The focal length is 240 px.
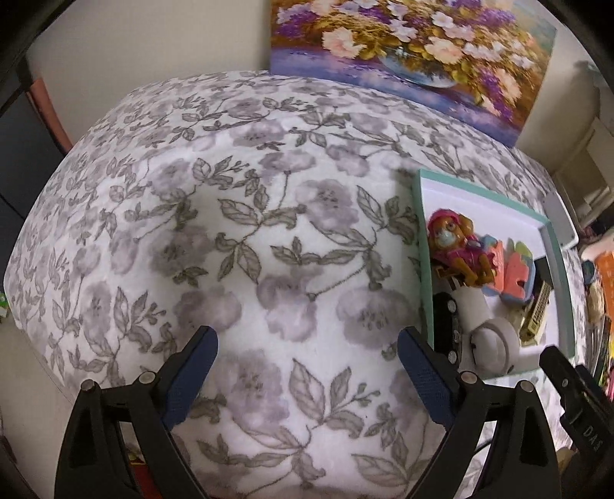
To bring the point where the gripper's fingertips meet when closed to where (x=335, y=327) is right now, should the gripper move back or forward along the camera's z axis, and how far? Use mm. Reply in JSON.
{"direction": "forward", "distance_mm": 66}

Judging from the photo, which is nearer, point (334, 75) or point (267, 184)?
point (267, 184)

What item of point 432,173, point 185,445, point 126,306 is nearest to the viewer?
point 185,445

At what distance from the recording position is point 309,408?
16.8cm

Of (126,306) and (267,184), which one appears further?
(267,184)

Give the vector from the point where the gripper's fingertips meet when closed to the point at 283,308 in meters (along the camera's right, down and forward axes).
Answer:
(-0.019, 0.004, 0.072)

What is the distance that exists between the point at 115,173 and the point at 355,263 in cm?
39.1

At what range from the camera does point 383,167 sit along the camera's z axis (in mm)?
275

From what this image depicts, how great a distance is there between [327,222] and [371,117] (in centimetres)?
21.0

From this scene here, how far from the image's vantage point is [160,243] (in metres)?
0.224

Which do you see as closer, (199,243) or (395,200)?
(199,243)

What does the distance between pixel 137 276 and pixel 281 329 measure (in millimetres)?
167

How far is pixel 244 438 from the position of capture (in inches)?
6.02

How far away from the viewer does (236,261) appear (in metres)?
0.218

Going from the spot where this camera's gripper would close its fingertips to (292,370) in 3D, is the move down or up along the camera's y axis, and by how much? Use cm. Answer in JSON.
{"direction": "down", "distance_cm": 5.4}

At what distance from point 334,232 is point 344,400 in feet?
0.518

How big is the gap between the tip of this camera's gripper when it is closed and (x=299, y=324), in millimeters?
69

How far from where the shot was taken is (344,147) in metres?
0.286

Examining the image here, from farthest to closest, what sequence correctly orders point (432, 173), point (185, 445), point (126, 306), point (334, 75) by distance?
1. point (334, 75)
2. point (432, 173)
3. point (126, 306)
4. point (185, 445)

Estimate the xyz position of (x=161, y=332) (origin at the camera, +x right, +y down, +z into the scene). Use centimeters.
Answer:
(-13.7, 6.5, 18.7)

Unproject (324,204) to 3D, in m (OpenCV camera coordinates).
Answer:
(0.020, -0.063, 0.248)

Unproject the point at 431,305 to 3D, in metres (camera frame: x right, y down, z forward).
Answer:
(0.105, 0.035, 0.175)

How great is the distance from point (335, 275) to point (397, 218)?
101 mm

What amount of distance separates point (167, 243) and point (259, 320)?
0.134 meters

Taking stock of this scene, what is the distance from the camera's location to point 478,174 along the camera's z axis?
291 millimetres

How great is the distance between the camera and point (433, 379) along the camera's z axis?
2.93 inches

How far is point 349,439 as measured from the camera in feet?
0.511
